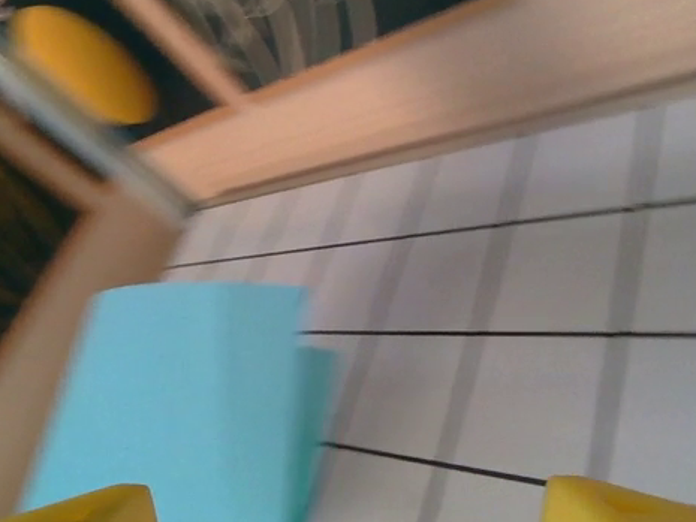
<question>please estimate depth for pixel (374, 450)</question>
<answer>Pixel (374, 450) sits about 43.2 cm away.</answer>
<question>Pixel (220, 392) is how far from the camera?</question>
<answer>Depth: 18.9 cm.</answer>
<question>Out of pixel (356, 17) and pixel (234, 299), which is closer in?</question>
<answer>Pixel (234, 299), it seems.</answer>
